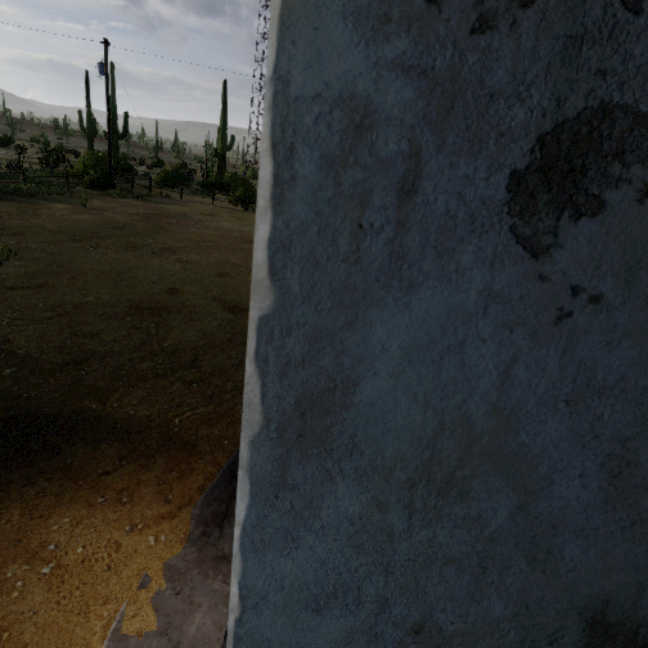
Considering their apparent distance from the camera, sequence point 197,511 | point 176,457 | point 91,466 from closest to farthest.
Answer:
point 197,511 → point 91,466 → point 176,457

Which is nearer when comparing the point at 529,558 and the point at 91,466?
the point at 529,558

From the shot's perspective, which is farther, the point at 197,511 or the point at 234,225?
the point at 234,225

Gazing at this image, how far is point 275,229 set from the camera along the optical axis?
73cm

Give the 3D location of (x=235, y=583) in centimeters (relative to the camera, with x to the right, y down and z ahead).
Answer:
(-22, 63, 105)

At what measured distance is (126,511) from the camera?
3.91 metres

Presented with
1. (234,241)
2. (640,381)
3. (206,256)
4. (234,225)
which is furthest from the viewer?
(234,225)

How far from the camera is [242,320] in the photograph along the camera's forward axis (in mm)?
8661

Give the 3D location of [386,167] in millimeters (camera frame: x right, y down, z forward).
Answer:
(101, -252, 645)

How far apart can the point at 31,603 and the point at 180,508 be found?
1.22 metres

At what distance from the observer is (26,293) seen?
8.53 meters

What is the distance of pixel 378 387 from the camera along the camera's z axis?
0.78 meters

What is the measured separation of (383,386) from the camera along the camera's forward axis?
2.53 ft

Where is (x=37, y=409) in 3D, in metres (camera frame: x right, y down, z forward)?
(-3.49, 1.03, 5.16)

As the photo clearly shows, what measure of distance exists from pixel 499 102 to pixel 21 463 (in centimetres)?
532

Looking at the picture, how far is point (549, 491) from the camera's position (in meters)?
0.75

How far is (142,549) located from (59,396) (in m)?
2.82

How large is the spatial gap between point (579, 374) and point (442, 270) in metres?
0.28

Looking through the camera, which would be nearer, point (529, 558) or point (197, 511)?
point (529, 558)

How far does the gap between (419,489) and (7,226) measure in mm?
17112

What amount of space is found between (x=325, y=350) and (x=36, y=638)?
3.55 m

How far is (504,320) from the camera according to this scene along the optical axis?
0.67 metres

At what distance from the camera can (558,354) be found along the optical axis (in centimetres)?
67
